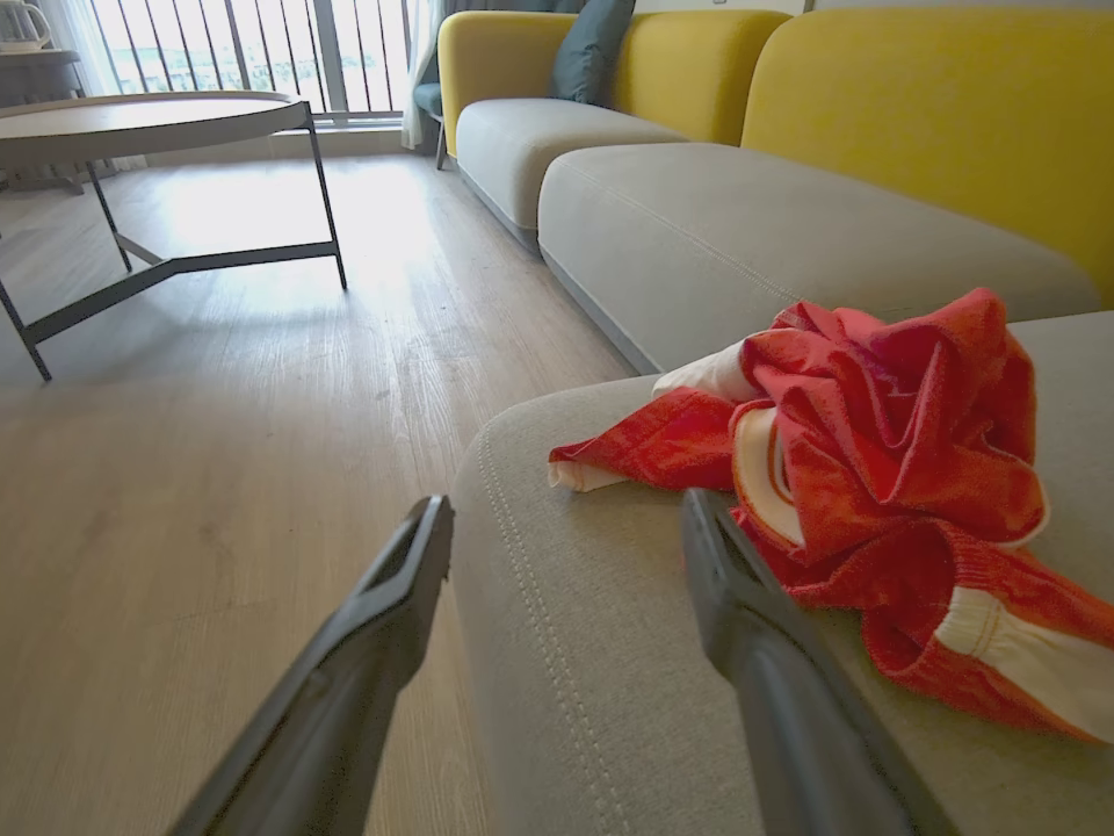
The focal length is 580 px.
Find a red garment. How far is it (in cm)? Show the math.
Location: (854, 419)
Endpoints: (853, 606), (1012, 337)
Apparent size = √((1012 - 853)² + (606 - 337)²) = 312 px
True size ≈ 13.7 cm
Depth = focal length × true size / apparent size = 580 × 13.7 / 312 = 25.5 cm
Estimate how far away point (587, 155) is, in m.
1.401
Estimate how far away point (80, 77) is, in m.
2.668
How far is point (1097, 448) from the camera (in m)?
0.370
